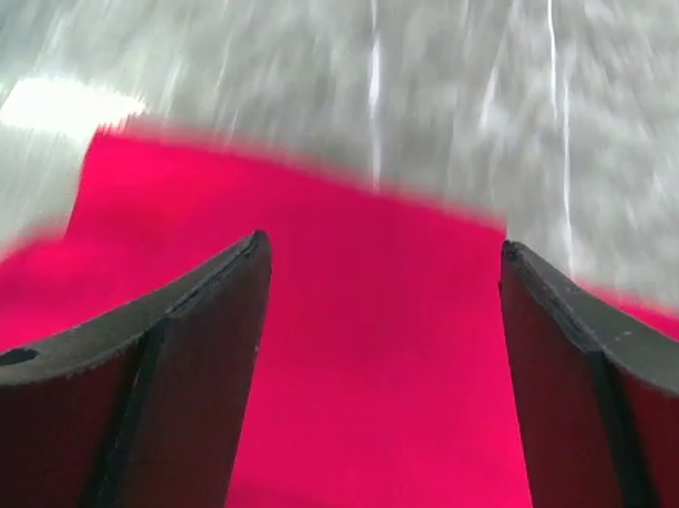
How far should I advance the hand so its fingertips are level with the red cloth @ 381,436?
0.008 m.

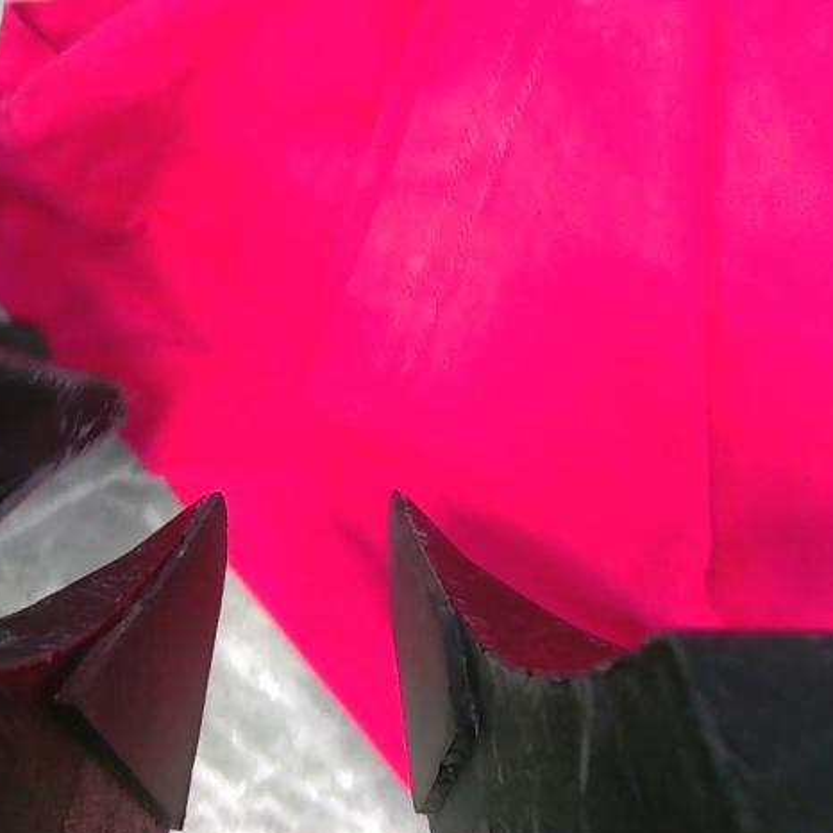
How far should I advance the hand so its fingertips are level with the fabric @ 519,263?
0.049 m.

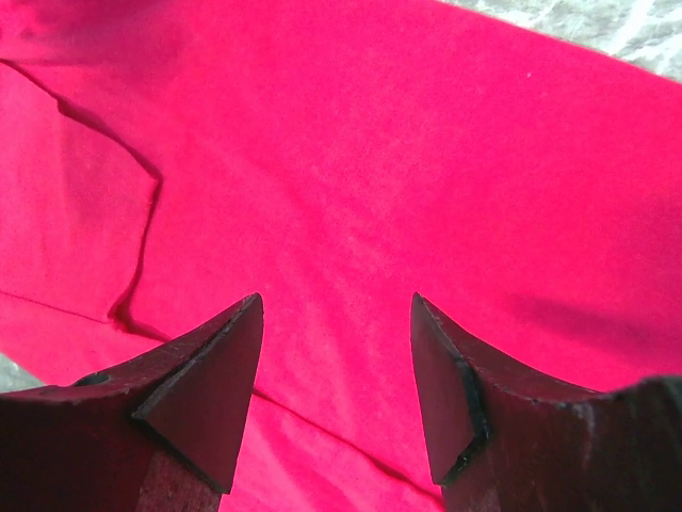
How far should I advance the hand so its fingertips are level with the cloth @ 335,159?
0.101 m.

